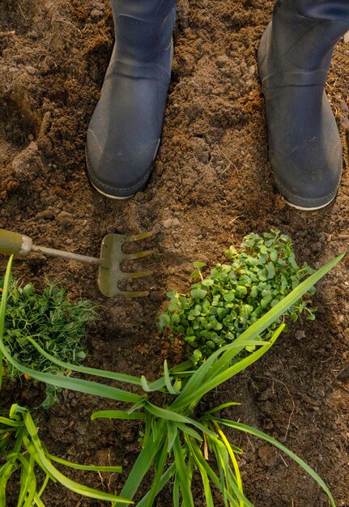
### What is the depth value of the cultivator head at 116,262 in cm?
Approximately 109.6 cm.

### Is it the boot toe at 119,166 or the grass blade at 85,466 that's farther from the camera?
The boot toe.

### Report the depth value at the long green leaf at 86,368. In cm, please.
Approximately 87.7 cm.

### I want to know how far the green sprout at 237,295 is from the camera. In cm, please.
Approximately 99.8 cm.

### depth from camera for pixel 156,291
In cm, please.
Approximately 110.3 cm.

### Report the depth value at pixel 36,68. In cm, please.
Approximately 115.7 cm.

